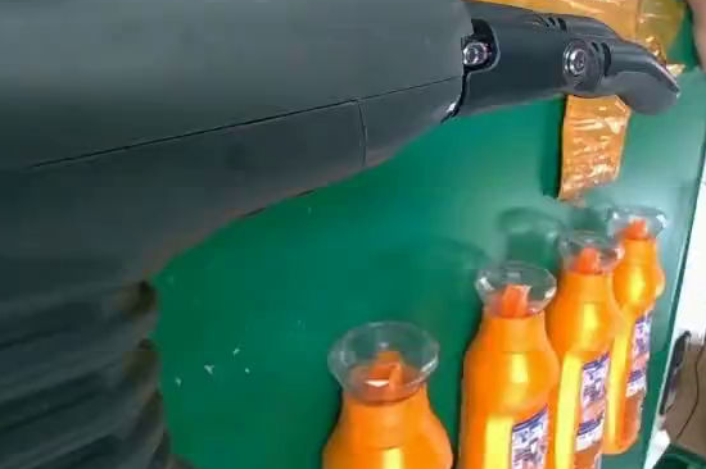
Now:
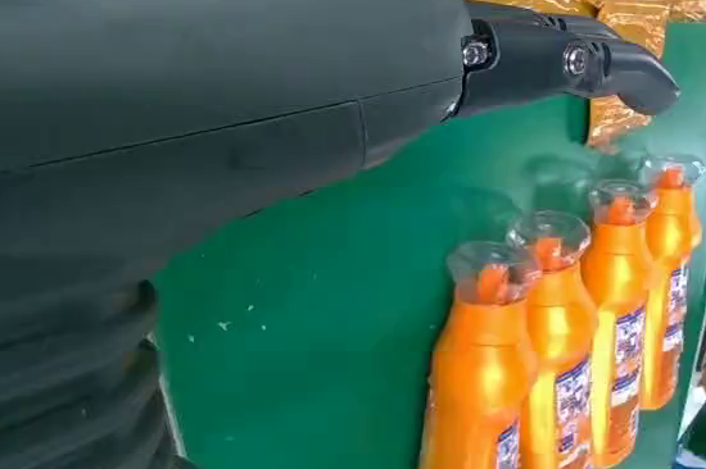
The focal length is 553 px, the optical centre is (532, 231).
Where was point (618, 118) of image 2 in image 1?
[587, 173]
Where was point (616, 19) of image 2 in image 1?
hidden
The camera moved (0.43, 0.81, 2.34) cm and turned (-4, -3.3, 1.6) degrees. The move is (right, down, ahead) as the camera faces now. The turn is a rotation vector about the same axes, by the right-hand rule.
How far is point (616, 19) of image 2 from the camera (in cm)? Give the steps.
Same point in image 1: hidden, so can't triangulate
Depth ≈ 43.7 cm
